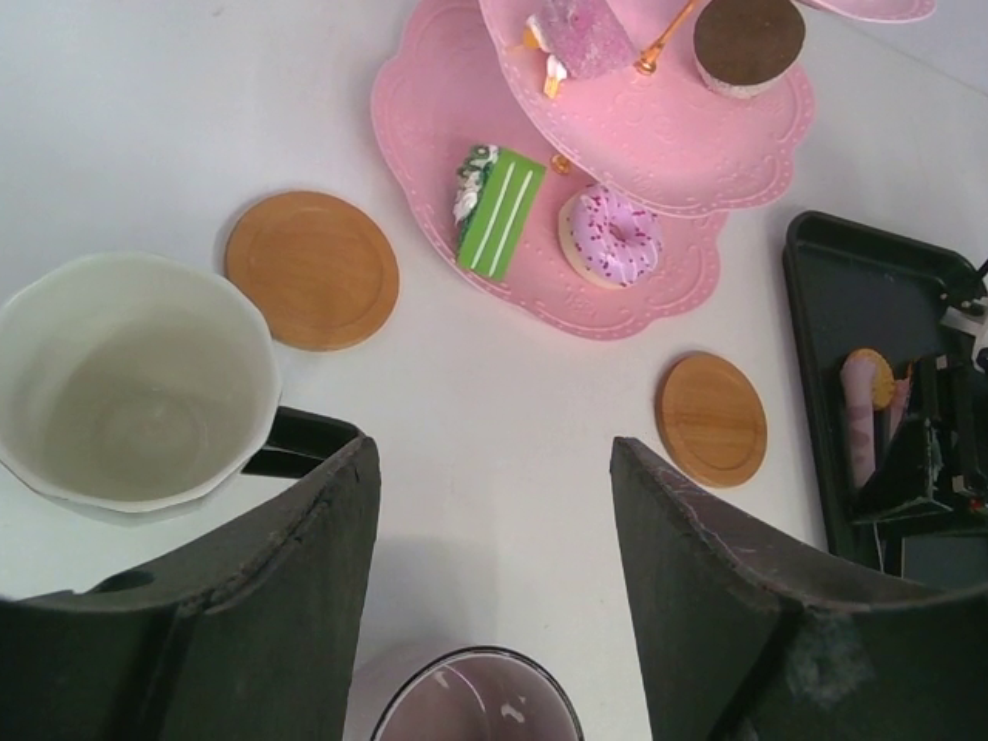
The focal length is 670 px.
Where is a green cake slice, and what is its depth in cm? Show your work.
Location: (514, 176)
Endpoints: (475, 270), (520, 157)
Span in the image = √((520 − 475)² + (270 − 157)²) = 122 px
Physical span ≈ 6.8 cm
Distance = focal length × physical span ÷ span in the image = 670 × 6.8 ÷ 122 = 37.3 cm
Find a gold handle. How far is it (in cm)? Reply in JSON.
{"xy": [650, 53], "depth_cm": 34.4}
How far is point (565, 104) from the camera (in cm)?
32.7
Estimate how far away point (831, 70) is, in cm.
63.5
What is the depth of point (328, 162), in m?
0.378
